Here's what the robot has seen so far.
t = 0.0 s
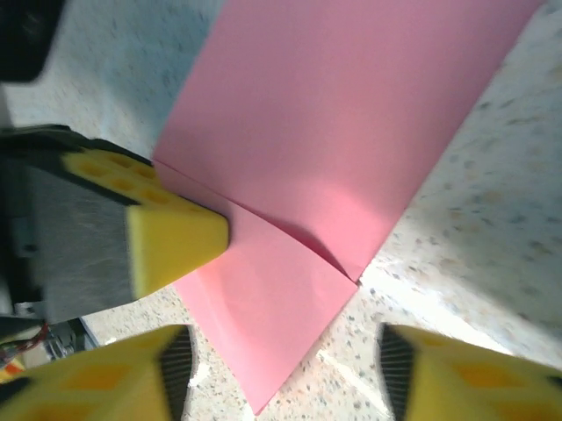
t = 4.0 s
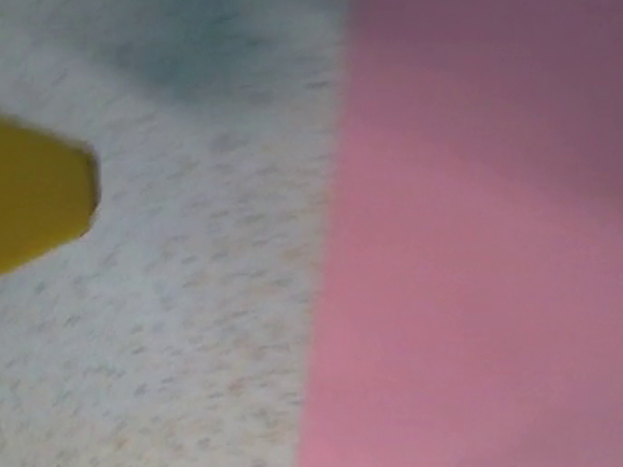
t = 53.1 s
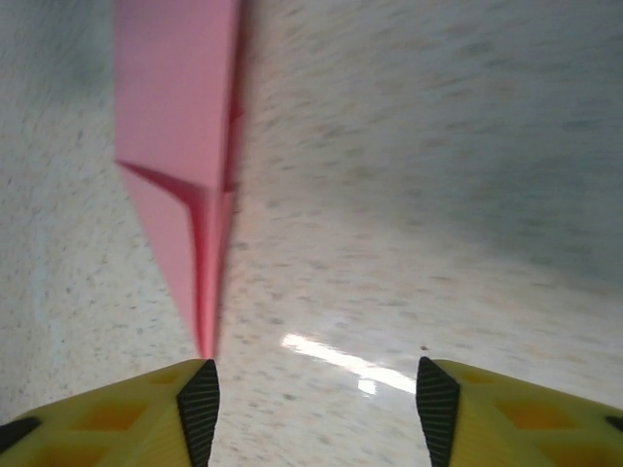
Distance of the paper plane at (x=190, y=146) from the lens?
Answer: 190mm.
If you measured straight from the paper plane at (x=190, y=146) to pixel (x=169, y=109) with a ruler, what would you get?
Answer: 24mm.
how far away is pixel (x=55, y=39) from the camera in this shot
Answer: 233mm.
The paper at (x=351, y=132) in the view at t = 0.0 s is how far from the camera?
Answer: 121mm.
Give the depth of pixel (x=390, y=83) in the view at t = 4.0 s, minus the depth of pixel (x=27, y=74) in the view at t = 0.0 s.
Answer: 68mm.
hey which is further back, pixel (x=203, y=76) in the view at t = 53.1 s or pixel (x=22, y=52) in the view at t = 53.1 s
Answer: Pixel (x=22, y=52) in the view at t = 53.1 s.
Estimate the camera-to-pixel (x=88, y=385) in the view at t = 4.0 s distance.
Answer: 271mm.
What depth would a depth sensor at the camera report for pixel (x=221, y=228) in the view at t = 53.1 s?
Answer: 183mm.
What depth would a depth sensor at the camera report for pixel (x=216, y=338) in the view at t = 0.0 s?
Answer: 182mm.
